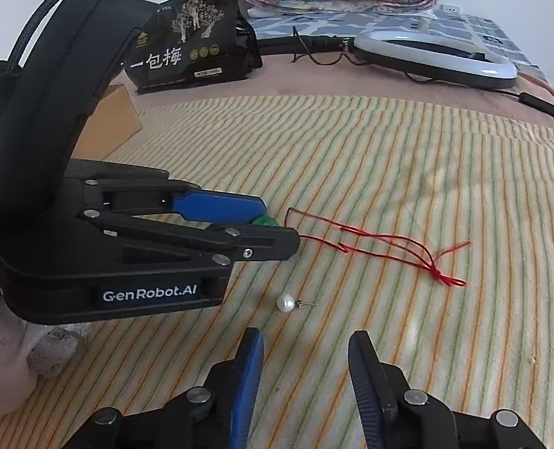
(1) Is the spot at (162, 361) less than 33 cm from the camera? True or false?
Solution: True.
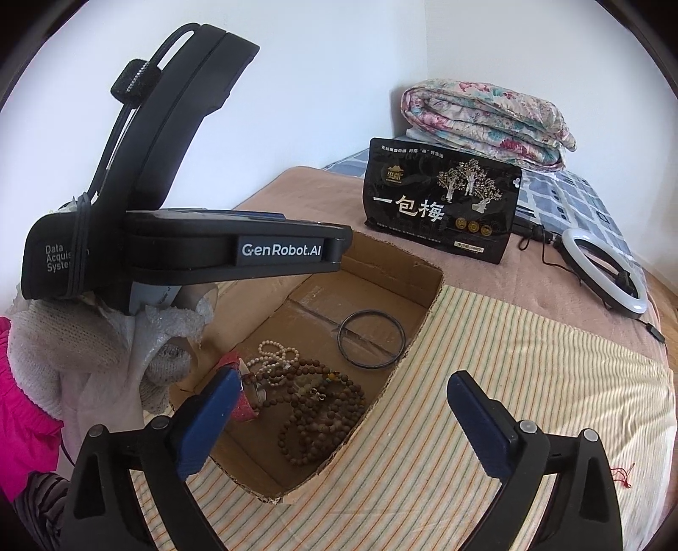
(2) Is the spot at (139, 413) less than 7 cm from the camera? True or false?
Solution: False.
